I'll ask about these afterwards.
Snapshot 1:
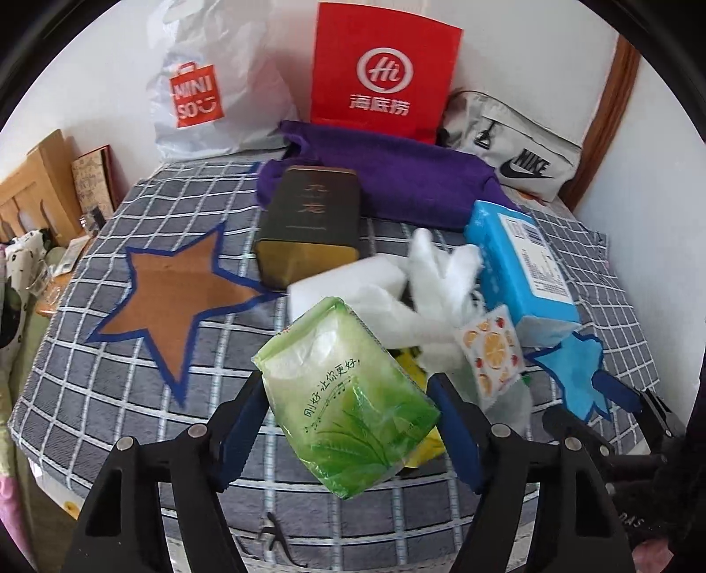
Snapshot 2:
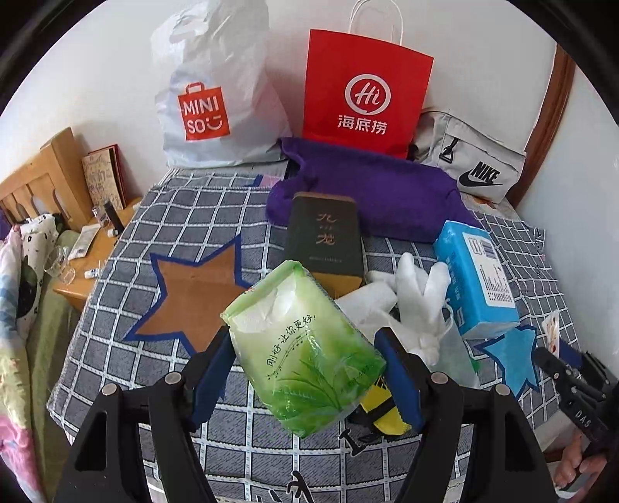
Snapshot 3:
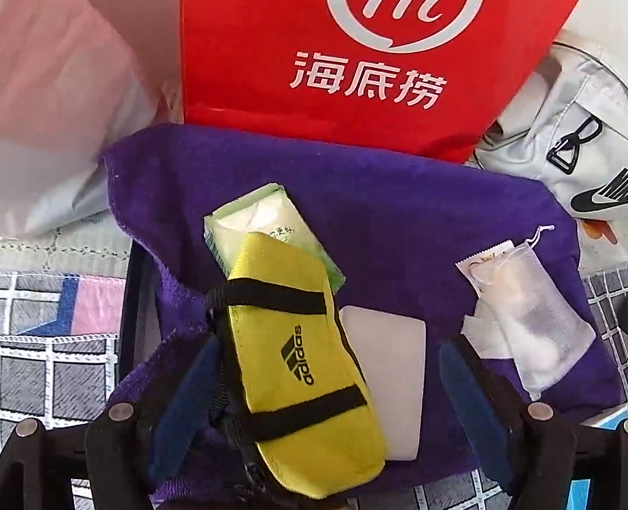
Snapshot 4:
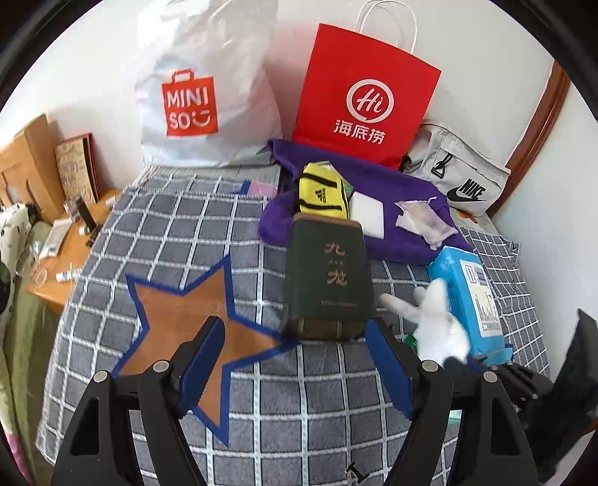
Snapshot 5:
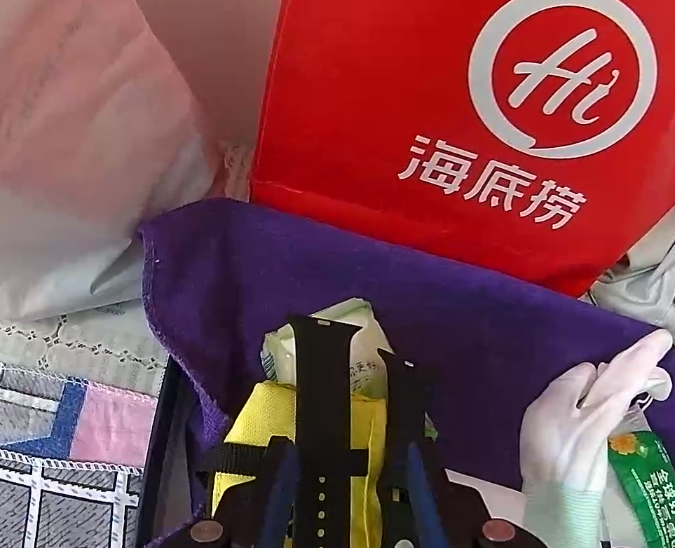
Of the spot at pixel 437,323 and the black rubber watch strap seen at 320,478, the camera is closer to the black rubber watch strap seen at 320,478.
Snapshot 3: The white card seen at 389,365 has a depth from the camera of 17.8 cm.
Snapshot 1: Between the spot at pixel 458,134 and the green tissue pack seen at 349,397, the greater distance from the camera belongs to the spot at pixel 458,134.
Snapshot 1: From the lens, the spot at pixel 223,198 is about 30.1 cm away.
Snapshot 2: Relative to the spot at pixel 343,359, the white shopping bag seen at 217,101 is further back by 18.3 cm.
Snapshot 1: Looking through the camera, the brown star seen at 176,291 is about 21.6 cm away.
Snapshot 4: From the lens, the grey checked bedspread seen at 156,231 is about 26.3 cm away.
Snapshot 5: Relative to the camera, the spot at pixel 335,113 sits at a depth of 17.5 cm.
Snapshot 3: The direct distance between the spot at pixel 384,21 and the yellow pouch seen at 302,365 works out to 17.3 cm.
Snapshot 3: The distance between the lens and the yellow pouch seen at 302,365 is 13.2 cm.
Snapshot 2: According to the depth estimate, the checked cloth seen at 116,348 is 19.2 cm from the camera.
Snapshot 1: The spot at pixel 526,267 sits 21.3 cm from the camera.
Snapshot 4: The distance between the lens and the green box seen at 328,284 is 19.5 cm.
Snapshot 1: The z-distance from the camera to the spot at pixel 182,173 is 32.5 cm.
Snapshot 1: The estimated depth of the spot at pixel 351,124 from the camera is 38.9 cm.
